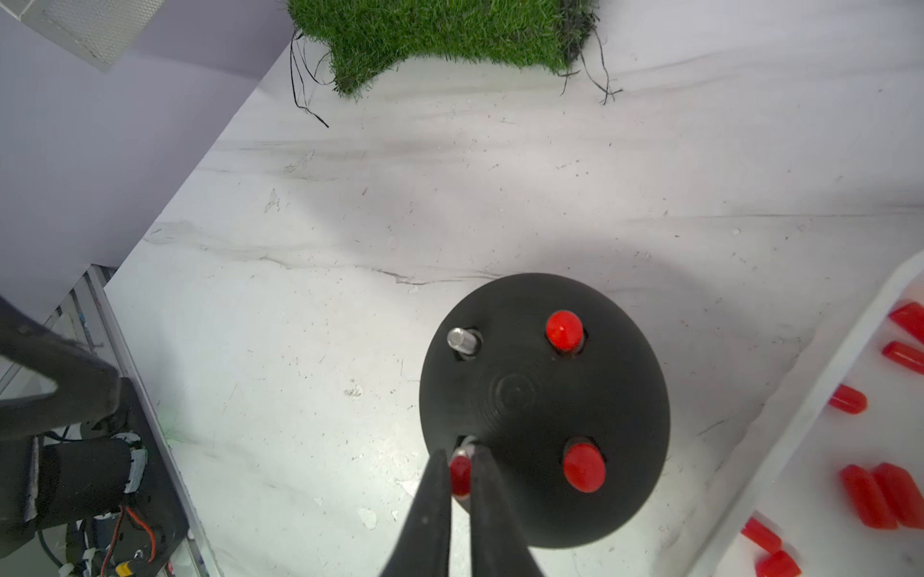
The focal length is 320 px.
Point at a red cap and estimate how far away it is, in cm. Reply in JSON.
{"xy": [585, 467], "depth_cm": 9.8}
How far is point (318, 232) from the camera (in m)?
0.338
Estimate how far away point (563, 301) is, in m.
0.134
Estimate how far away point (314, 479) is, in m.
0.262
